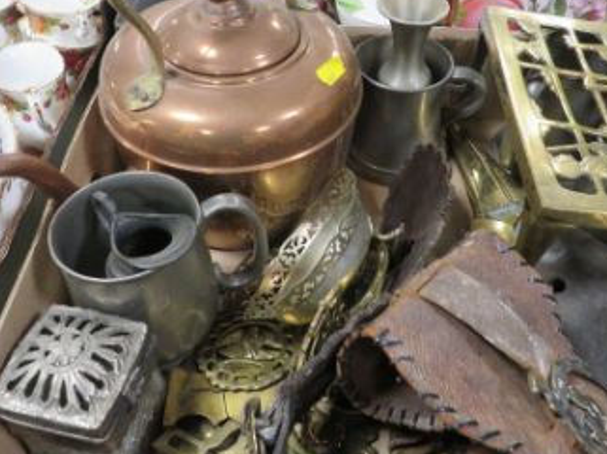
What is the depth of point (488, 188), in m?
0.72
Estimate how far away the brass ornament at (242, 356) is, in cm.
59.3
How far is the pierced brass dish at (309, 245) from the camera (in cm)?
54.2
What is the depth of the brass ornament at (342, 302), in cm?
54.9
